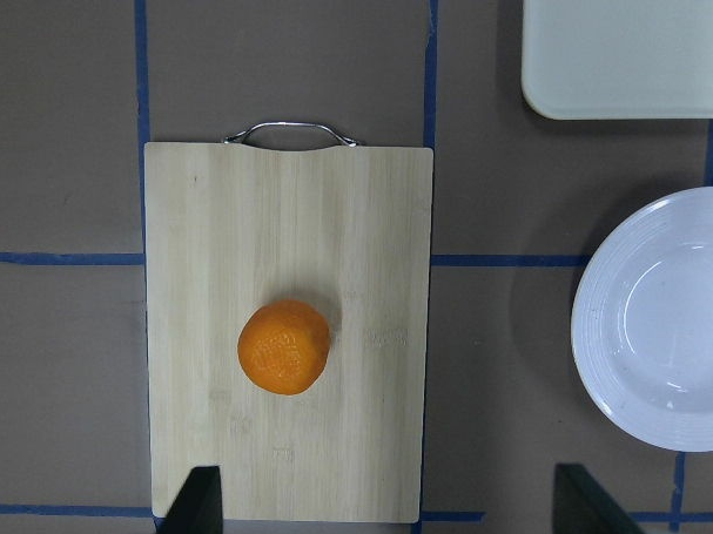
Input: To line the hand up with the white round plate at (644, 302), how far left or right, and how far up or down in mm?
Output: 250 millimetres to the right, then 9 millimetres up
